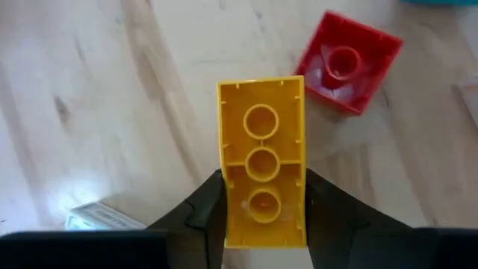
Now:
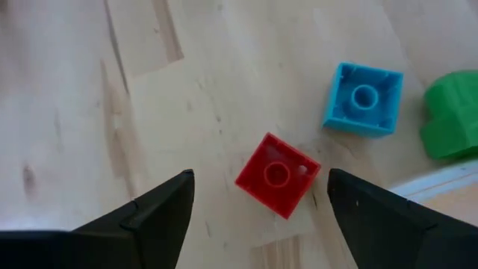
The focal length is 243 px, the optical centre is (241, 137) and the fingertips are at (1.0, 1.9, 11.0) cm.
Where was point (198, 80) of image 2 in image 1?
out of view
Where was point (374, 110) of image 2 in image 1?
out of view
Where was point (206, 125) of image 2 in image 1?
[245, 23]
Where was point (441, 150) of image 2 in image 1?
out of view
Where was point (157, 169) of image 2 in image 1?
[195, 83]
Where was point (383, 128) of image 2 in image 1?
out of view
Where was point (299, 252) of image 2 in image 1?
[369, 163]
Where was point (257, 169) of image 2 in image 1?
[317, 59]
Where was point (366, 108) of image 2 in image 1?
out of view
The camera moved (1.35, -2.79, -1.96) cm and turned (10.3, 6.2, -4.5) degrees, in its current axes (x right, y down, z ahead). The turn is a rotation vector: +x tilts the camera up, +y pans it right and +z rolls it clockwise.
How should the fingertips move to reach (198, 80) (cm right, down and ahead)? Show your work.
Same point in image 1: out of view, so can't triangulate
Depth by eye ≈ 16.0 cm
Right of the camera = (x − centre x) × depth ÷ focal length = (198 − 241) × 16.0 ÷ 243 = -2.8 cm
Down from the camera = (y − centre y) × depth ÷ focal length = (80 − 137) × 16.0 ÷ 243 = -3.8 cm
From the fingertips = (right, down, depth) − fingertips = (-2.8, -3.8, 16.0) − (1.0, 1.9, 11.0) = (-3.8, -5.7, 5.0) cm
Between the fingers? no
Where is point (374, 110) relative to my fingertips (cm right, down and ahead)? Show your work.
Same point in image 1: out of view, so can't triangulate
Depth by eye ≈ 12.3 cm
Right of the camera = (x − centre x) × depth ÷ focal length = (374 − 241) × 12.3 ÷ 243 = 6.7 cm
Down from the camera = (y − centre y) × depth ÷ focal length = (110 − 137) × 12.3 ÷ 243 = -1.4 cm
From the fingertips = (right, down, depth) − fingertips = (6.7, -1.4, 12.3) − (1.0, 1.9, 11.0) = (5.7, -3.3, 1.3) cm
Between the fingers? no
